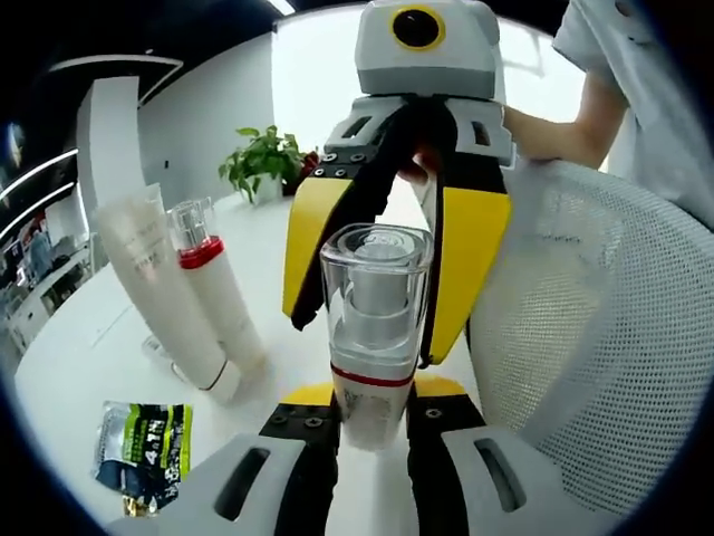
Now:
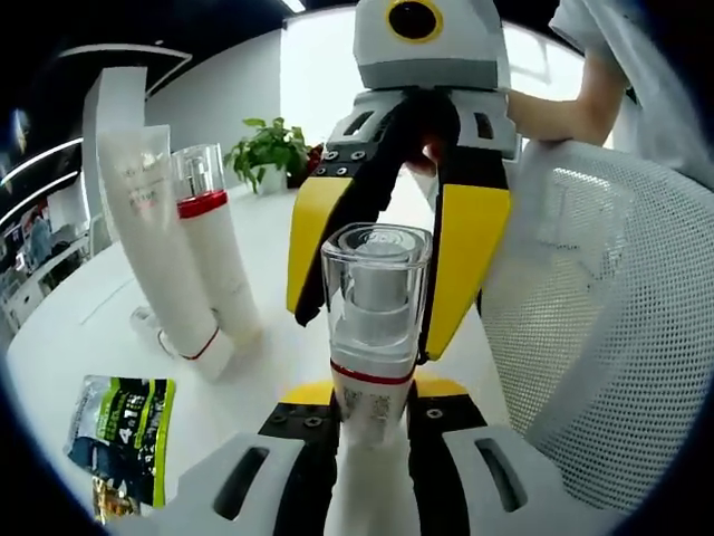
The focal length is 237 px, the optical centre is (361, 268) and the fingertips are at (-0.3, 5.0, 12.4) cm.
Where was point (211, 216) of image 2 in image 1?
[211, 265]
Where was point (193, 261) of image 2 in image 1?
[197, 303]
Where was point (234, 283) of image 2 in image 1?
[238, 320]
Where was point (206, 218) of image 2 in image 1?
[207, 268]
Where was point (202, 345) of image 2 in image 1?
[214, 377]
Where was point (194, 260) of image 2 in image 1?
[198, 303]
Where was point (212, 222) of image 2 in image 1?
[212, 271]
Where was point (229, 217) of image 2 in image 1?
[227, 264]
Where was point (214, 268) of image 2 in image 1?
[218, 309]
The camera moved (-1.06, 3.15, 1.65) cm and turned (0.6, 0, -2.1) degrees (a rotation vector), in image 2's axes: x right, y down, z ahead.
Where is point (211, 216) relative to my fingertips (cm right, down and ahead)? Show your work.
In image 1: (211, 265)
Lens distortion: too large to triangulate
Depth by eye ≈ 13.8 cm
Right of the camera ≈ -10.5 cm
Down from the camera ≈ -3.6 cm
Offset = (right, down, depth) - fingertips = (-10.5, -3.6, 13.8) - (-0.3, 5.0, 12.4) = (-10.2, -8.6, 1.4) cm
Would the fingertips close on that exact spot? no
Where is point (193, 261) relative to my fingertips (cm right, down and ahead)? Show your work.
In image 1: (197, 303)
Lens distortion: too large to triangulate
Depth by eye ≈ 13.6 cm
Right of the camera ≈ -11.9 cm
Down from the camera ≈ -0.4 cm
Offset = (right, down, depth) - fingertips = (-11.9, -0.4, 13.6) - (-0.3, 5.0, 12.4) = (-11.6, -5.4, 1.2) cm
Would the fingertips close on that exact spot? no
